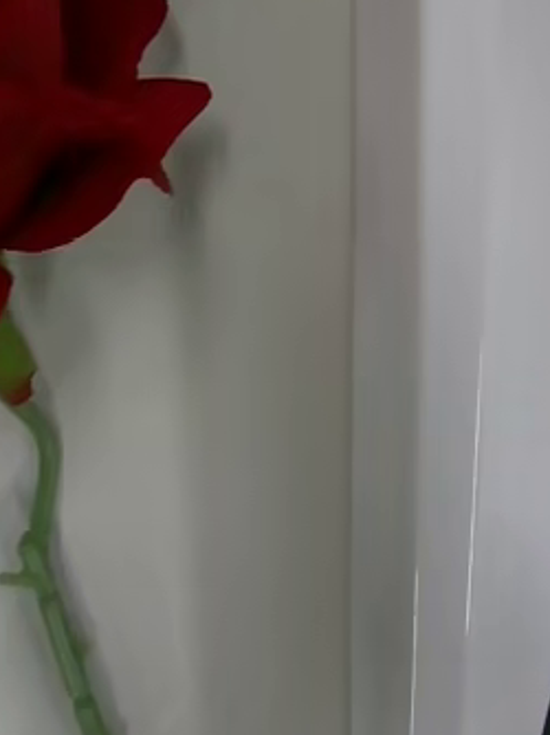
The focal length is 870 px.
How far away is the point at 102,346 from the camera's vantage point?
0.17 metres

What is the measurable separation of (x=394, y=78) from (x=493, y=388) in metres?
0.07

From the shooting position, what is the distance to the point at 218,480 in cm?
19.2

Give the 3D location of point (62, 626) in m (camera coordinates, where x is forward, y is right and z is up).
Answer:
(0.196, -0.047, -0.057)

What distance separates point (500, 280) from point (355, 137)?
42 mm

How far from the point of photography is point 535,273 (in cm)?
18.2

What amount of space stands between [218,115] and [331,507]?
0.09m

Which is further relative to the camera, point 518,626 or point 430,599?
point 518,626

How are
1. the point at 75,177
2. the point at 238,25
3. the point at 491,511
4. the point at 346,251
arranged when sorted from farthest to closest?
the point at 491,511 > the point at 346,251 > the point at 238,25 > the point at 75,177

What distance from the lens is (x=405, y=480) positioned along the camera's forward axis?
7.06 inches

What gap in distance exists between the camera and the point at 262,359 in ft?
0.60

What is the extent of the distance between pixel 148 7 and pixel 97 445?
3.55 inches

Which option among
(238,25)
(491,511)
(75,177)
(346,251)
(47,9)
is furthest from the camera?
(491,511)

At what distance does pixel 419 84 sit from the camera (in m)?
0.13

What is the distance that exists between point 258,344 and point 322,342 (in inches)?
0.53

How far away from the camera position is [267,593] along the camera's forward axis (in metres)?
0.20

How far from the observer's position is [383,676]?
205 mm

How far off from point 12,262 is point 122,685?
0.10 m

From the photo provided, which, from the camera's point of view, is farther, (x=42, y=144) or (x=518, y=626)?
(x=518, y=626)

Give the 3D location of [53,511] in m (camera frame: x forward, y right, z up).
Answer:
(0.187, -0.047, -0.031)

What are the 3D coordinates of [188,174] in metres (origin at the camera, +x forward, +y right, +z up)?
(0.165, -0.017, 0.037)

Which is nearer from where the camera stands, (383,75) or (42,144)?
(42,144)

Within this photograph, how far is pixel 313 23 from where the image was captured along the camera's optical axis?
15.8 cm
